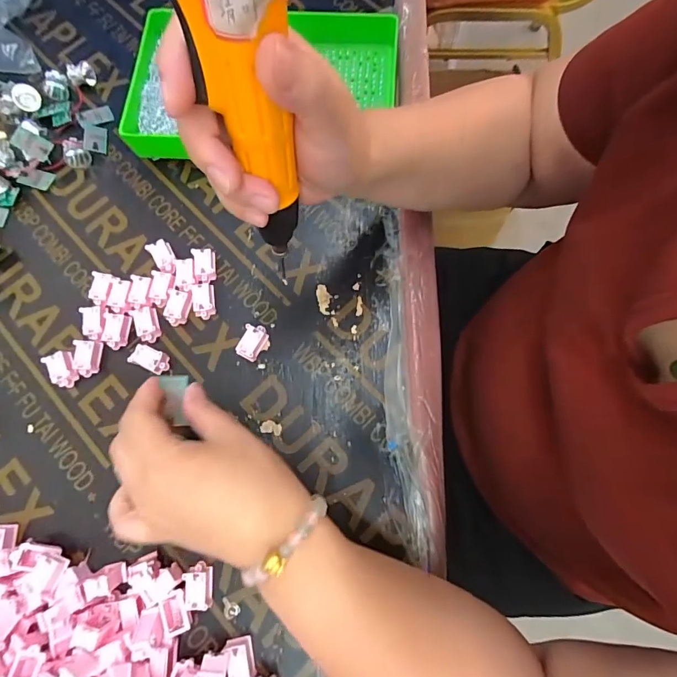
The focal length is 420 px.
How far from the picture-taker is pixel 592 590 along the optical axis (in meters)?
0.363

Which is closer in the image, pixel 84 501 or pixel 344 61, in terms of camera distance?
pixel 84 501

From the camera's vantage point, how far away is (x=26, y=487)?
1.101ft

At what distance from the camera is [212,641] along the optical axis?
303mm

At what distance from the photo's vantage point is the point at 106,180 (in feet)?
1.342

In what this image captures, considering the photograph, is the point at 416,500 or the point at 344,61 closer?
the point at 416,500

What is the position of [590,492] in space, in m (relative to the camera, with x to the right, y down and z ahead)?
(0.150, 0.092, 0.250)

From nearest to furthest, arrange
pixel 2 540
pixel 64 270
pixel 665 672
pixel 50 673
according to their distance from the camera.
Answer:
1. pixel 665 672
2. pixel 50 673
3. pixel 2 540
4. pixel 64 270

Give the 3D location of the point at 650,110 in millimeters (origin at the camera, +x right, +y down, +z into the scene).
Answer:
(161, -118, 216)

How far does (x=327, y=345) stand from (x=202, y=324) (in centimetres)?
11.1

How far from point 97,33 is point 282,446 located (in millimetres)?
489

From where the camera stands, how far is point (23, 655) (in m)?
0.275

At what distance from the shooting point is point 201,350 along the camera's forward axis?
361mm

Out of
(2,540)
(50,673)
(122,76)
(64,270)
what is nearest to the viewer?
(50,673)

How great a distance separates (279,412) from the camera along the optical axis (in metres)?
0.344

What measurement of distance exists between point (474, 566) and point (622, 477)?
28.5 cm

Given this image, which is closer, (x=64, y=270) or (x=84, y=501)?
(x=84, y=501)

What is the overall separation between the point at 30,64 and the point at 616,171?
56.4 cm

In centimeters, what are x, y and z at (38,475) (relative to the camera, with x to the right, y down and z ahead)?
(-24.2, 11.1, 33.8)

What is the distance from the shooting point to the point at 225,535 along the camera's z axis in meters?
0.237

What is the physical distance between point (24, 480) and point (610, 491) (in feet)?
1.371

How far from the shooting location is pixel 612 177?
24.3 centimetres

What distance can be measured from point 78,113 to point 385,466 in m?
0.452
